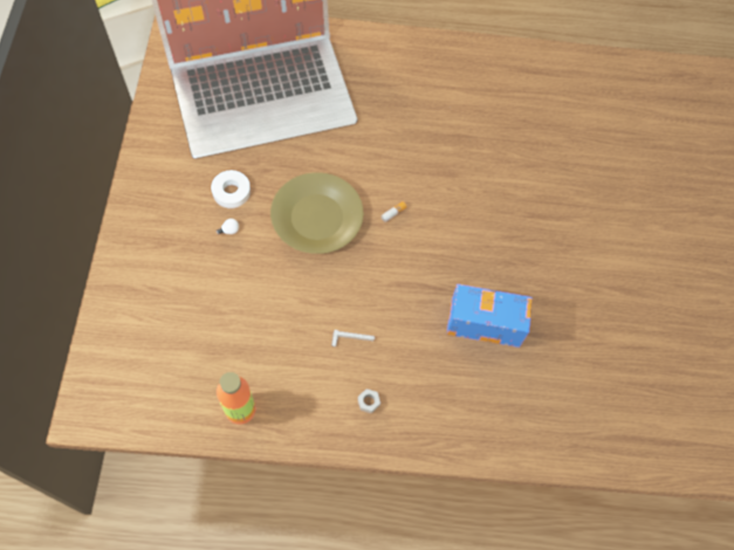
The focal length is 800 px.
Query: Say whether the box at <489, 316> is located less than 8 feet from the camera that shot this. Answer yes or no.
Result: yes
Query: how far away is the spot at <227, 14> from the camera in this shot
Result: approximately 5.0 feet
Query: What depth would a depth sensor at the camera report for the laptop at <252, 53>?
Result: approximately 5.3 feet
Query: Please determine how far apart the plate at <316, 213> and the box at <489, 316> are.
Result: approximately 1.2 feet
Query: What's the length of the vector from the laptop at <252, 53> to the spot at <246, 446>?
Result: approximately 2.6 feet
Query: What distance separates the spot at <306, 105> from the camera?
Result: approximately 5.1 feet
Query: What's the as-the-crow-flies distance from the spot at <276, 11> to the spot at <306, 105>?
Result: approximately 0.6 feet
